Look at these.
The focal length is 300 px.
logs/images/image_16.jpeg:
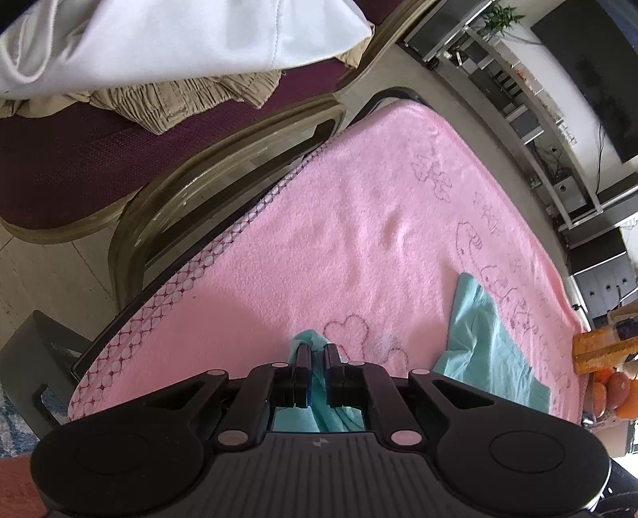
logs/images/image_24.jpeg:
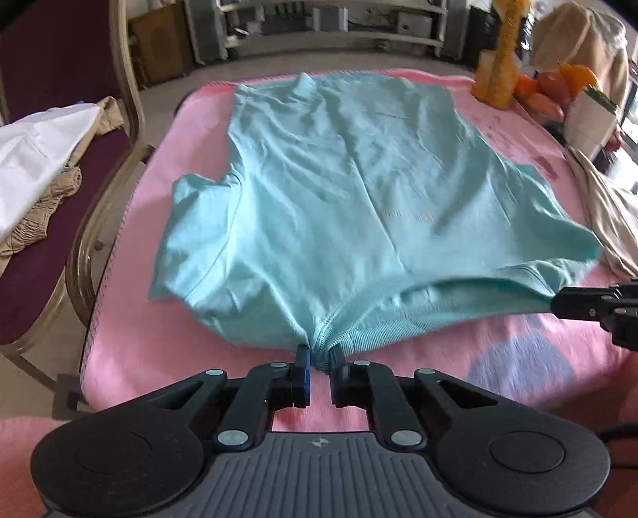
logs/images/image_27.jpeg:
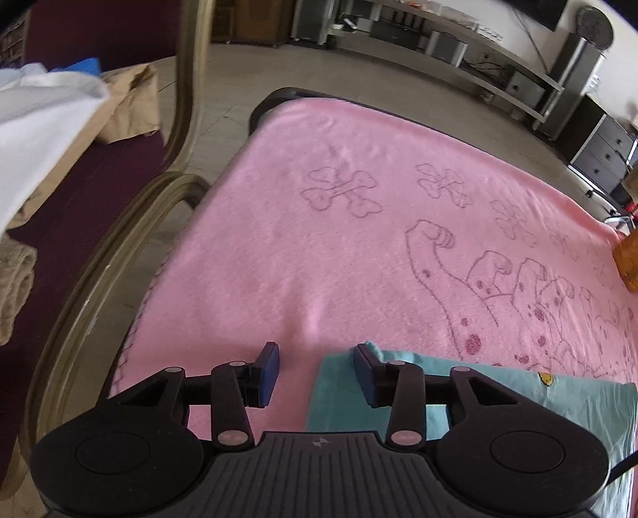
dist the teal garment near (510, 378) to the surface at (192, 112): 13.9 inches.
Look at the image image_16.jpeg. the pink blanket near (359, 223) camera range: 9.6 inches.
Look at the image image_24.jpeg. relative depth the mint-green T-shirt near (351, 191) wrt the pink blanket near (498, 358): 3.7 inches.
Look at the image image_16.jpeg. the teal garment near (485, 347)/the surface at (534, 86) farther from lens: The surface at (534, 86).
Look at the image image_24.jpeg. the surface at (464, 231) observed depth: 10.0 inches.
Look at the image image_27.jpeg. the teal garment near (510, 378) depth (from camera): 6.8 inches.
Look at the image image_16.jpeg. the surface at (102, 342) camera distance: 5.1 inches.
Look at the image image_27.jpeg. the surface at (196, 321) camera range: 6.5 inches.
